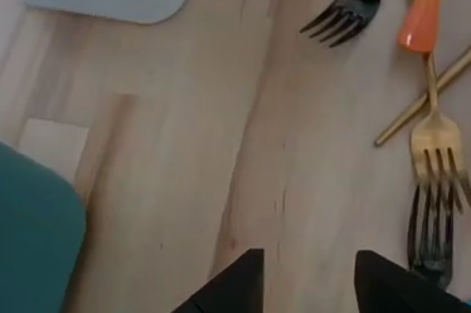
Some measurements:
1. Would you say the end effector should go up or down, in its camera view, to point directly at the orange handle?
up
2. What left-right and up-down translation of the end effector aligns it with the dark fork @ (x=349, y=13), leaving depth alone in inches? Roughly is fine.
1 to the right, 3 up
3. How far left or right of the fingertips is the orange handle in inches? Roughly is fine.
3 to the right
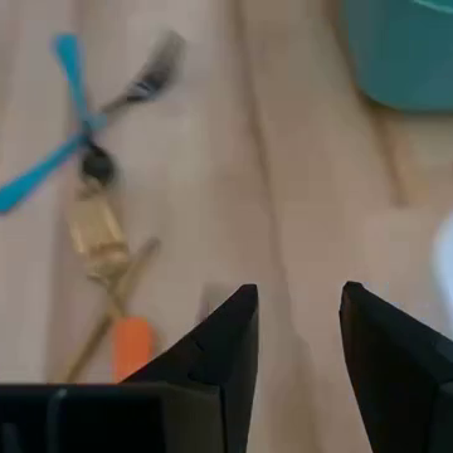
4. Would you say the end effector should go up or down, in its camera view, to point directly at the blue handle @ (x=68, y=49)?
up
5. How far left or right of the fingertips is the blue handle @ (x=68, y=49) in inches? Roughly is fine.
6 to the left
